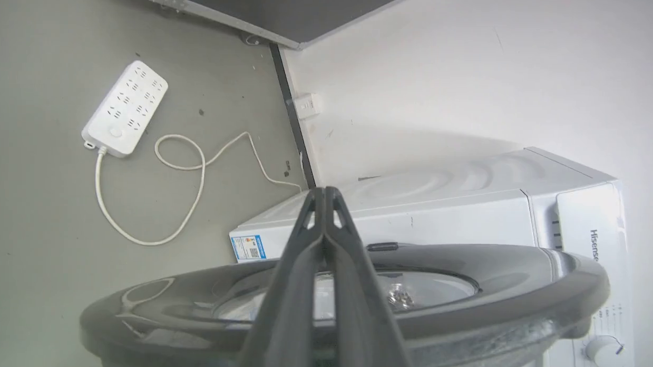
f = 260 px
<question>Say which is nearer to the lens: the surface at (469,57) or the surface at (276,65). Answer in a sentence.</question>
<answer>Of the surface at (469,57) and the surface at (276,65), the camera is closer to the surface at (469,57).</answer>
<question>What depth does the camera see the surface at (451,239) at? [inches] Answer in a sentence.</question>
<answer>The depth of the surface at (451,239) is 18.9 inches.</answer>
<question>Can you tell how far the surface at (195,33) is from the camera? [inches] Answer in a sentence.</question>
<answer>The distance between the lens and the surface at (195,33) is 30.4 inches.</answer>
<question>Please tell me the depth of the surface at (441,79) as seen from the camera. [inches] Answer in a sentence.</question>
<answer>Judging by eye, the surface at (441,79) is 35.6 inches from the camera.</answer>
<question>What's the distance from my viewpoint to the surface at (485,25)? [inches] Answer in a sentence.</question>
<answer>Judging by eye, the surface at (485,25) is 32.1 inches from the camera.</answer>
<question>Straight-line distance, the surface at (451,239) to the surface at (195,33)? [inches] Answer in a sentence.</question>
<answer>Going straight from the surface at (451,239) to the surface at (195,33) covers 35.5 inches.</answer>
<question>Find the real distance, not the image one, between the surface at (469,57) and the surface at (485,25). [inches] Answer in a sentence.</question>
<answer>Between the surface at (469,57) and the surface at (485,25), the distance is 4.2 inches.</answer>
